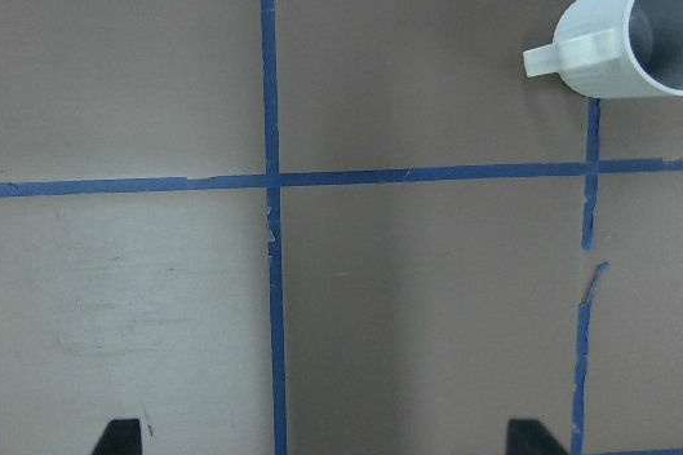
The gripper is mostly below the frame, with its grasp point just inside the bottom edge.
Q: In this camera frame, is the cup at 615,48 above or below where the gripper is pointing, i.e. should it move up or down?
A: up
Q: Left of the end effector or right of it, where's the cup at 615,48?
A: right
